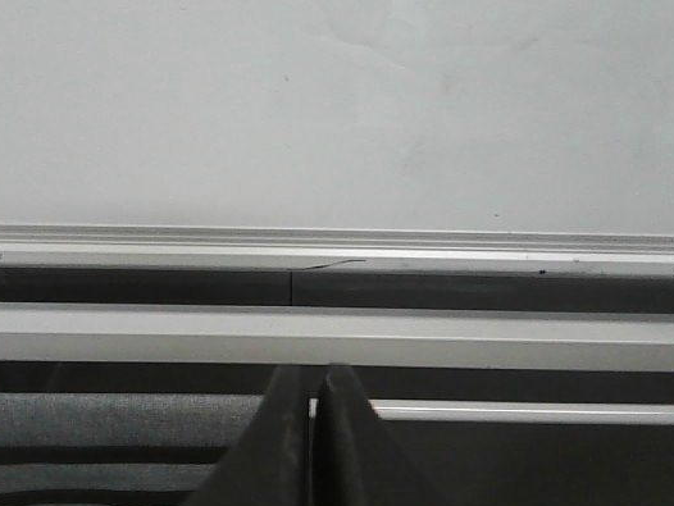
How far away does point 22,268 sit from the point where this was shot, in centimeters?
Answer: 28.6 cm.
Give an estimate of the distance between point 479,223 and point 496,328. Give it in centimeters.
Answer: 5.0 cm.
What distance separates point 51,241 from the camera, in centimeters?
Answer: 29.4 cm.
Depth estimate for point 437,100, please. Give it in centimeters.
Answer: 27.6 cm.
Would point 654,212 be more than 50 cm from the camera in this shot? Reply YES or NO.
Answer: NO.
